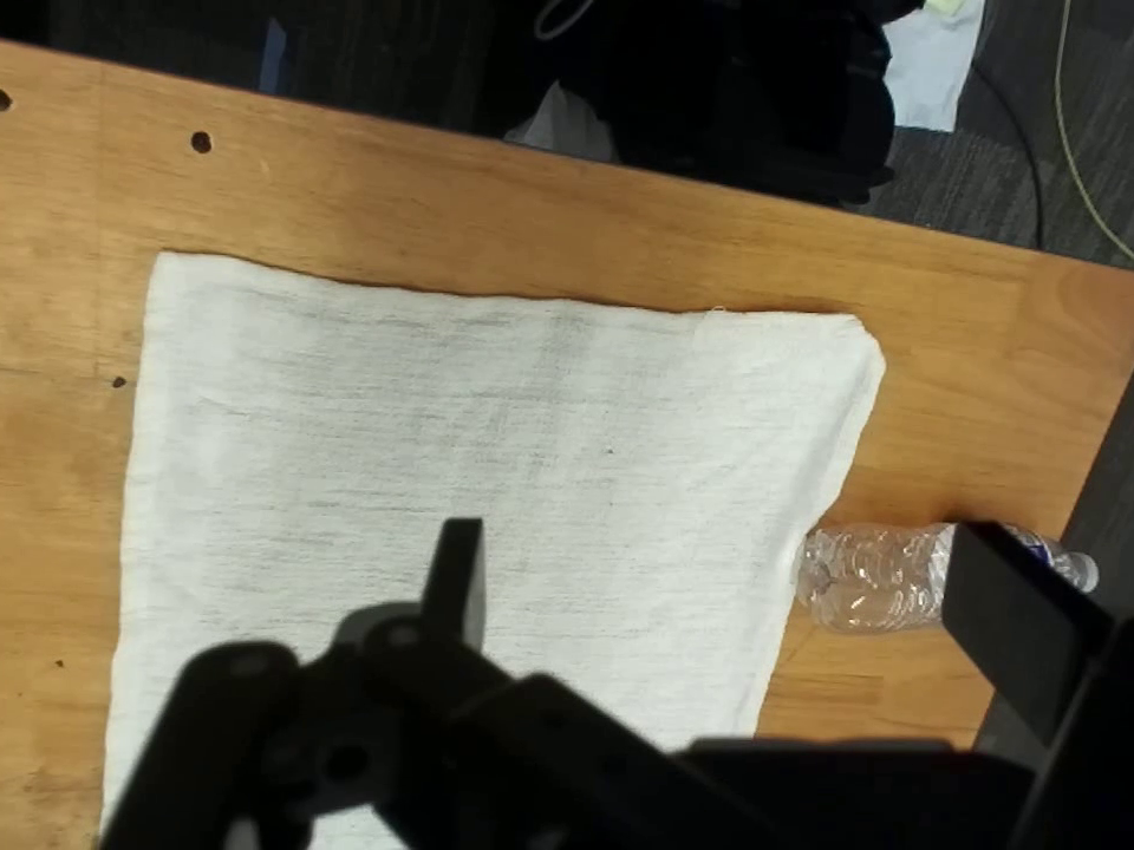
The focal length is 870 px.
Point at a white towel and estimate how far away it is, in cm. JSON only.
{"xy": [360, 411], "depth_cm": 44.7}
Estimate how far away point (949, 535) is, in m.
0.544
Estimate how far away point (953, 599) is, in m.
0.159
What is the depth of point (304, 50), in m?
1.159
